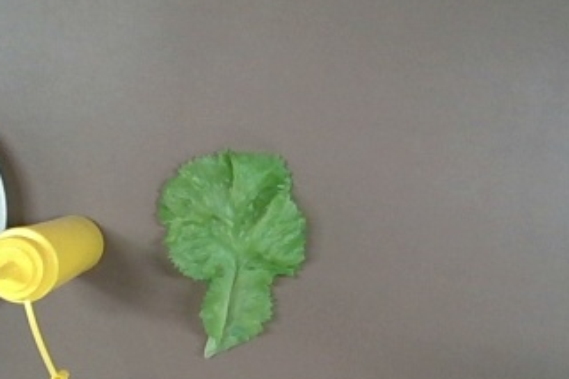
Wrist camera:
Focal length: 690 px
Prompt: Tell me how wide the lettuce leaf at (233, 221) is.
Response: 4.3 inches

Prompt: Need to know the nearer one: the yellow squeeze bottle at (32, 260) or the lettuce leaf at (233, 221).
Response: The yellow squeeze bottle

